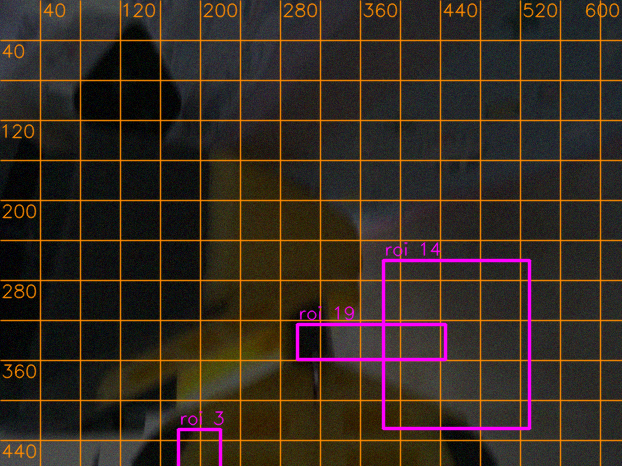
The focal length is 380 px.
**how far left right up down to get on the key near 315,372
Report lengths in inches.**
right by 0.0; up by 0.4

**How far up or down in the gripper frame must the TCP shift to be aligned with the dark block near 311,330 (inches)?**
up by 0.6

